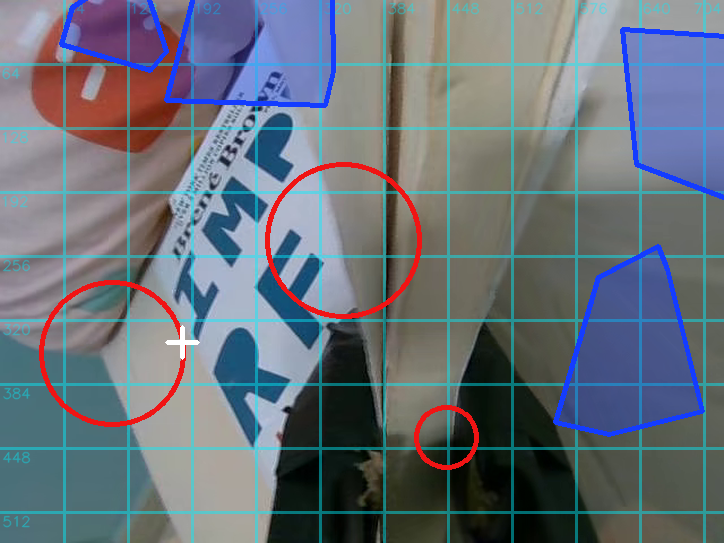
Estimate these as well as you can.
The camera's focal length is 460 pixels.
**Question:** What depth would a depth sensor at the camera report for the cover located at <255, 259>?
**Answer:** 0.163 meters.

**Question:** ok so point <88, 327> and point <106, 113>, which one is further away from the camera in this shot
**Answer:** Point <88, 327>.

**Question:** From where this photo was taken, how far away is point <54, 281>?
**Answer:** 0.286 meters.

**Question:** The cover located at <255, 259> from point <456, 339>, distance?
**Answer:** 0.111 meters.

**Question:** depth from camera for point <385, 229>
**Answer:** 0.060 meters.

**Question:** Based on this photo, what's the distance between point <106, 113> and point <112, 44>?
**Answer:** 0.035 meters.

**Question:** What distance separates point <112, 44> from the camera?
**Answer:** 0.239 meters.

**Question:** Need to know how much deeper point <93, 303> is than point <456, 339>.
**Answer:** 0.251 meters.

